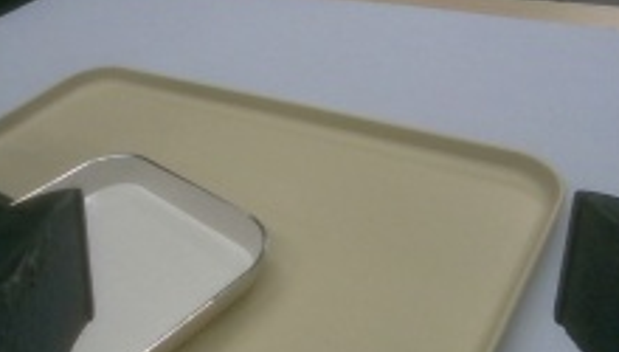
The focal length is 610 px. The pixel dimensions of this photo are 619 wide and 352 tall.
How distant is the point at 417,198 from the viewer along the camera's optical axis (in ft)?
1.135

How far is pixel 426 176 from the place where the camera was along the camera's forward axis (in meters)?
0.361

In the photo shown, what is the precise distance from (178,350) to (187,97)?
0.237 metres

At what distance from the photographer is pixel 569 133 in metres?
0.392

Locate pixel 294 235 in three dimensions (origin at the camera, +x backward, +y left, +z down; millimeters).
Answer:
(-335, 9, 32)

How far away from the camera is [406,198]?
347 millimetres

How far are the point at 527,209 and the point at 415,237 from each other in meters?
0.061

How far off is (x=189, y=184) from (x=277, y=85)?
0.153 metres

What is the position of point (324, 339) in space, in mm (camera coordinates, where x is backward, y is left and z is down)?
(-282, -7, 75)

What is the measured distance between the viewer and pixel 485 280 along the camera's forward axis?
0.966 feet

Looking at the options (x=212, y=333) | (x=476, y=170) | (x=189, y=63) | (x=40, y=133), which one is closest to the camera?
(x=212, y=333)

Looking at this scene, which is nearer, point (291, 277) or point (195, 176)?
point (291, 277)

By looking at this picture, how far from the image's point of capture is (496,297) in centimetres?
28.7

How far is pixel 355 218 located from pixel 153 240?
4.51 inches

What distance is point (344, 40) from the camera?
53.7 centimetres

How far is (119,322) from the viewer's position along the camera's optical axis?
29.6cm

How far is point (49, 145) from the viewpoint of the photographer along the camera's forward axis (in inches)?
17.01

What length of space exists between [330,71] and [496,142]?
154 millimetres

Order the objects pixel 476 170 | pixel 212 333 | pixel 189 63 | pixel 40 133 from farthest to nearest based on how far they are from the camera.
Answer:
1. pixel 189 63
2. pixel 40 133
3. pixel 476 170
4. pixel 212 333

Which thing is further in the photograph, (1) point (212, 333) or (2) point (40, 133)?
(2) point (40, 133)

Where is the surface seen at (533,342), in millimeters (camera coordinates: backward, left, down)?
(-275, -98, 73)

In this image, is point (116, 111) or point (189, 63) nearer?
point (116, 111)

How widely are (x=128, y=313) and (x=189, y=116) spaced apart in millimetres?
184
